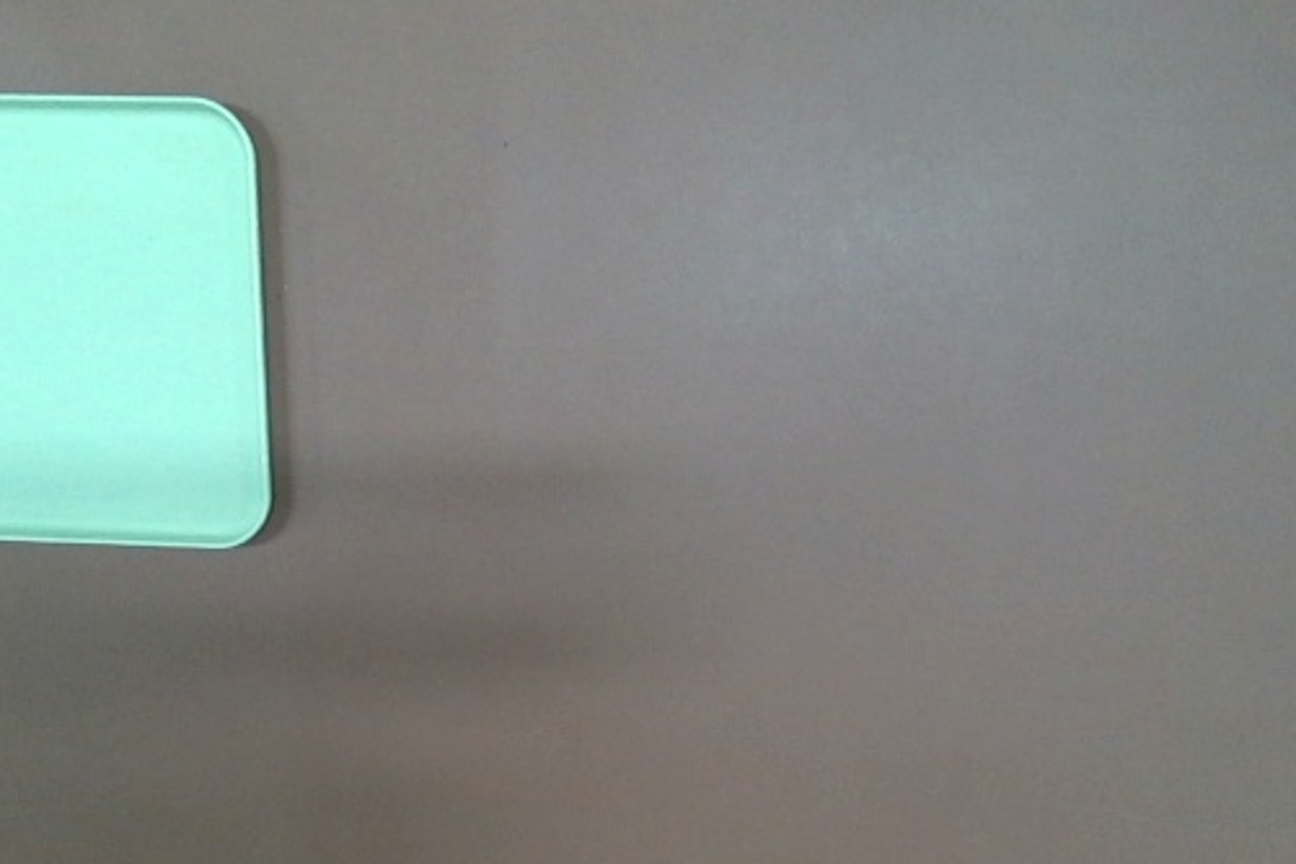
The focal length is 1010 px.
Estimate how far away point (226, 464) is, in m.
0.623
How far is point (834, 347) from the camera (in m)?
0.592
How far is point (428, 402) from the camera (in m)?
0.612
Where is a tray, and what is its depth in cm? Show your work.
Position in the image: (24, 275)
Opposite edges: (20, 538), (29, 95)
Size in pixels = sqrt((29 - 20)^2 + (538 - 95)^2) = 443 px
Actual size: about 26.8 cm
Distance from the camera = focal length * actual size / size in pixels = 1010 * 26.8 / 443 = 61.1 cm
